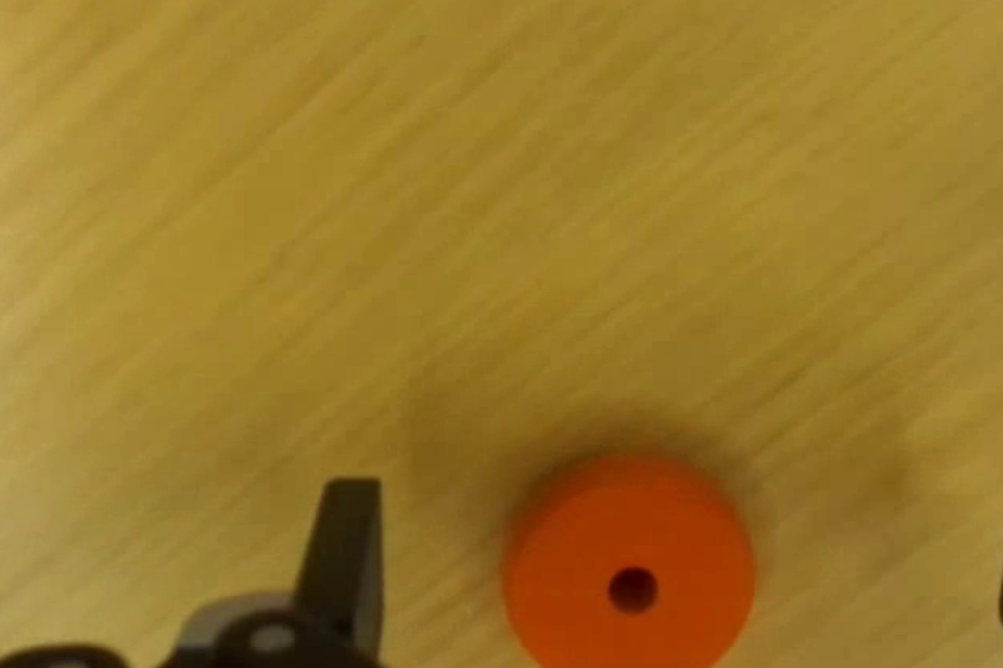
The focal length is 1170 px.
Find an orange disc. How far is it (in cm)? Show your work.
Location: (625, 571)
Edge pixels: (504, 576), (753, 576)
Size in the image = 753 - 504 = 249 px
True size ≈ 3.7 cm
Depth = focal length × true size / size in the image = 1170 × 3.7 / 249 = 17.4 cm
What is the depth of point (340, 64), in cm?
16.1
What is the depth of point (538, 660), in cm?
17.6
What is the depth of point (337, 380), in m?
0.174
